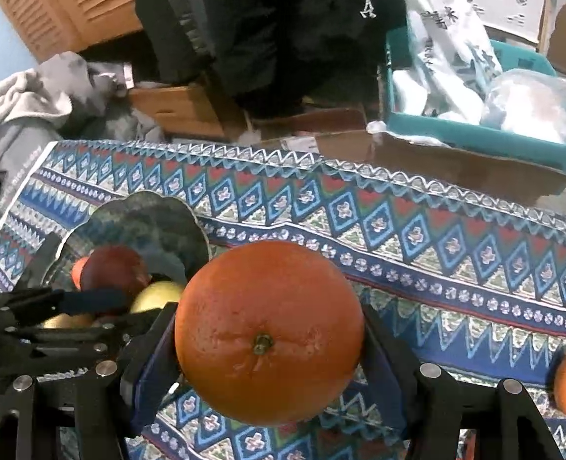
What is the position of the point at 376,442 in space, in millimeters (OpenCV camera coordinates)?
(75, 165, 187)

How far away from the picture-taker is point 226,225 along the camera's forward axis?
31.7cm

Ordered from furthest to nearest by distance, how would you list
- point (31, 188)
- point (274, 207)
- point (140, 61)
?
1. point (140, 61)
2. point (31, 188)
3. point (274, 207)

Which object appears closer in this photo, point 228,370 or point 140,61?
point 228,370

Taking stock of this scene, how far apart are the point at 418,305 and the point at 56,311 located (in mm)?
288

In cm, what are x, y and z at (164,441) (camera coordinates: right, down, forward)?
(-10.2, 18.8, 20.8)

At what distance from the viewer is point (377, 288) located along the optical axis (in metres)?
0.245

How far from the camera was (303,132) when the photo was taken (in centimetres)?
69.2

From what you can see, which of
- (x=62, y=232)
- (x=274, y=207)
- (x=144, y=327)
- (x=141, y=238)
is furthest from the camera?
(x=62, y=232)

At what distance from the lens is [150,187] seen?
36.6 centimetres

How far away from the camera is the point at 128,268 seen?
0.262 meters

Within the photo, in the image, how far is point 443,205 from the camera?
10.11 inches

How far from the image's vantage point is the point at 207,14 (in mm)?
403

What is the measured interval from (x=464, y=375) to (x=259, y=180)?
279mm

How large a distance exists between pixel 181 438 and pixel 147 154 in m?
0.348

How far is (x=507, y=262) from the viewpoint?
0.225m

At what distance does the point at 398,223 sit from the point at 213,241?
18.4 cm

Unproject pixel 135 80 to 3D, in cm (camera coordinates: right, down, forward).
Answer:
(-48.6, -50.0, 84.6)

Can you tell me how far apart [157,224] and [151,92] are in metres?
0.700

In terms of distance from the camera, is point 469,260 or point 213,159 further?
point 213,159

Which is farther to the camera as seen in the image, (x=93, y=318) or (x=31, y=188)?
(x=31, y=188)

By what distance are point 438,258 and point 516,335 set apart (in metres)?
0.110

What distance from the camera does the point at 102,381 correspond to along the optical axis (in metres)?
0.064
